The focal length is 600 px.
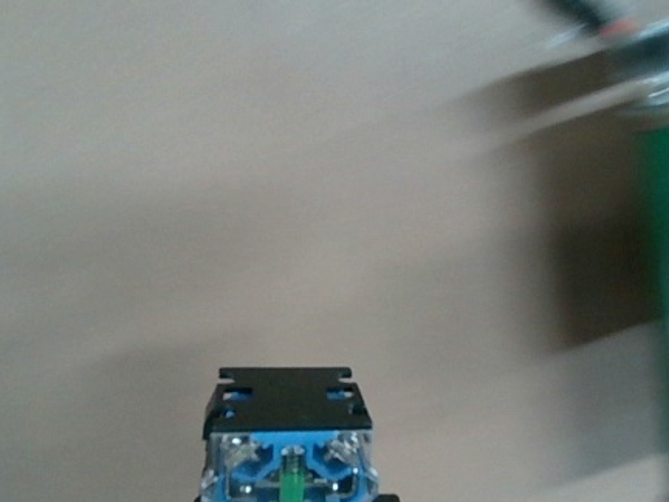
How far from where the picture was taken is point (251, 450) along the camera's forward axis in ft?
0.39

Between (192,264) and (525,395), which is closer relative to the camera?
(192,264)

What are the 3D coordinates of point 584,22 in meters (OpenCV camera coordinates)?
(0.089, -0.081, 0.219)

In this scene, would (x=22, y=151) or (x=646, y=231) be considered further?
(x=646, y=231)

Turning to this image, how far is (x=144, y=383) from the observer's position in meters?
0.23

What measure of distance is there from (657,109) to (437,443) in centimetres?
16.0

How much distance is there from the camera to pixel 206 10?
0.664ft

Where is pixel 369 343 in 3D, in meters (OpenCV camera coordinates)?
(0.014, 0.038, 0.243)

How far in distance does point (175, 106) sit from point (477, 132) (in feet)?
0.36

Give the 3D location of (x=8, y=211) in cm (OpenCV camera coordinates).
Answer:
(-11.3, -1.3, 20.9)

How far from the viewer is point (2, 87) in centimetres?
19.9

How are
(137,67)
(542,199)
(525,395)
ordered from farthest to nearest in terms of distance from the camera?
1. (525,395)
2. (542,199)
3. (137,67)

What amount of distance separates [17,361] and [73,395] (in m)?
0.02

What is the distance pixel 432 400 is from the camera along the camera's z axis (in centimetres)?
25.4

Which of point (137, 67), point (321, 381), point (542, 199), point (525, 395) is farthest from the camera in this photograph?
point (525, 395)

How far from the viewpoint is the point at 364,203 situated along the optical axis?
0.745 feet

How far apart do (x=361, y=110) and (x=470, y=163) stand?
0.05 m

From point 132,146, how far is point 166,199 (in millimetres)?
21

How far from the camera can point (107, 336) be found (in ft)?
0.74

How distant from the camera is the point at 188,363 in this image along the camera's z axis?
0.23m

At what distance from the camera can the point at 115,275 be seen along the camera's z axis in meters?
0.22

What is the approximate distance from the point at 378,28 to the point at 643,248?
141 millimetres

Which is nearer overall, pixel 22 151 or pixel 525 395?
pixel 22 151
